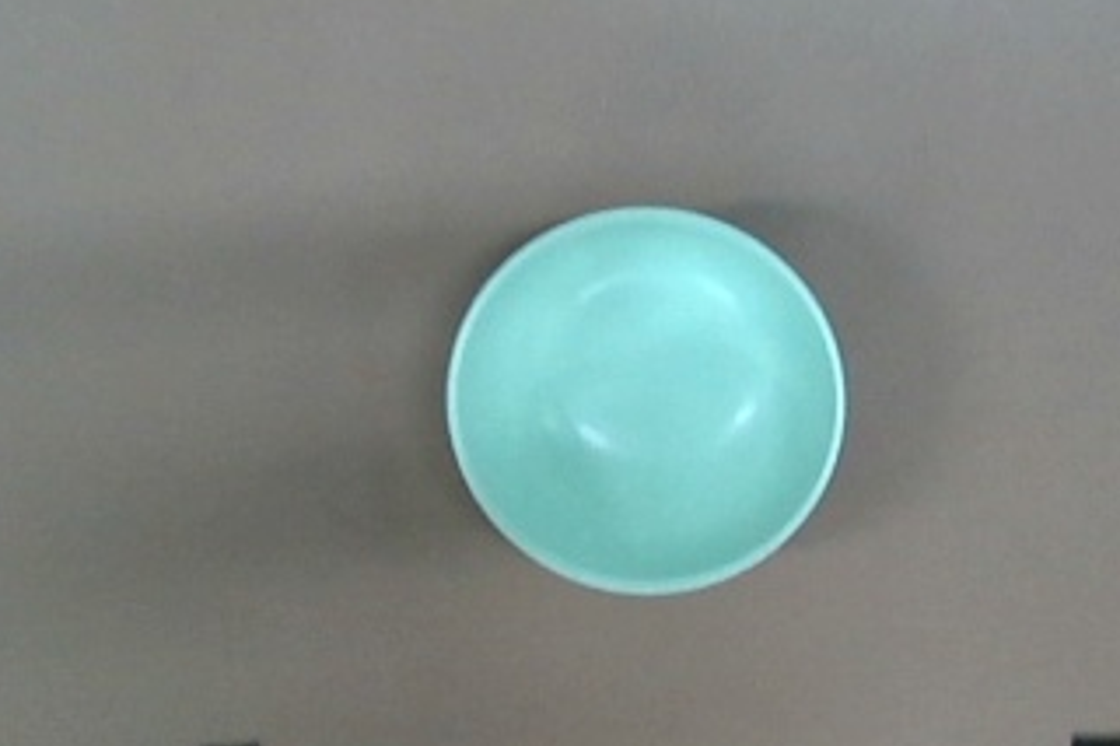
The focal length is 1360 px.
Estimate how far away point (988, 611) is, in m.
0.518
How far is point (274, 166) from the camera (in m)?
0.483
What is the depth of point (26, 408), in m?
0.496
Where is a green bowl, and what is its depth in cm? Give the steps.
Position in the image: (649, 373)
Opposite edges: (449, 401), (845, 401)
Apparent span = 845 − 449 = 396 px
Actual span ≈ 14.0 cm
Distance = focal length × actual span ÷ apparent span = 1360 × 14.0 ÷ 396 = 48.1 cm
